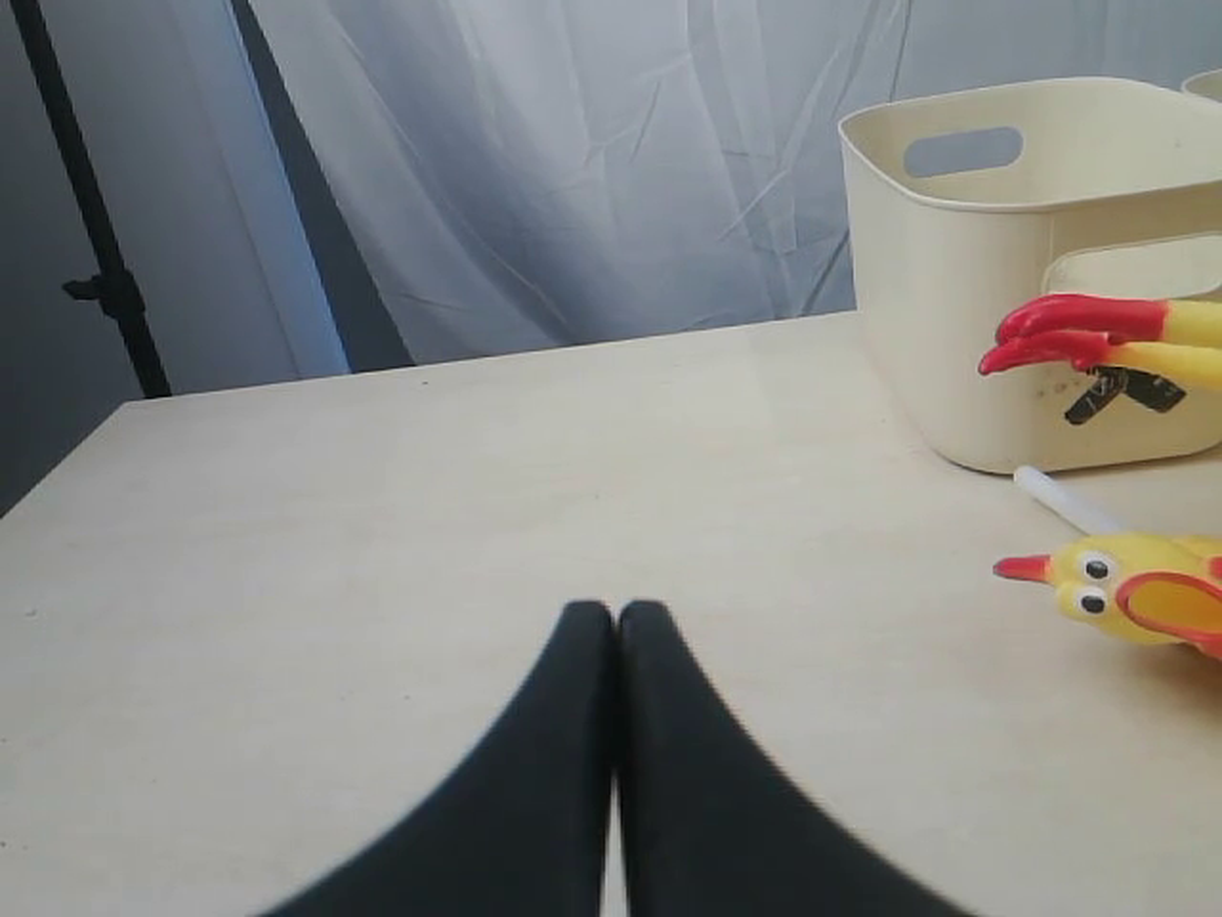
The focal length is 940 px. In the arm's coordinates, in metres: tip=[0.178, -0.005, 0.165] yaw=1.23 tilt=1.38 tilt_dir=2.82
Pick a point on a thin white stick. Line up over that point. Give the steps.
Thin white stick: pixel (1070, 501)
Going straight down, the gripper lands: below the picture
Offset right in the picture: about 0.191 m
Offset up in the picture: about 0.272 m
Picture right, in the arm's axes = (cos(yaw), sin(yaw)) = (cos(1.23), sin(1.23)) = (0.334, 0.942)
Picture up, in the arm's axes = (-sin(yaw), cos(yaw)) = (-0.942, 0.334)
Move = offset right * picture right + offset up * picture up = 0.191 * (0.334, 0.942) + 0.272 * (-0.942, 0.334) = (-0.192, 0.271) m
Goal = tip + move = (0.178, -0.005) + (-0.192, 0.271) = (-0.014, 0.266) m
Length of the move = sqrt((-0.192)^2 + 0.271^2) = 0.332 m
Lined up before the move (within 0.02 m)? 0.332 >= 0.02, so no
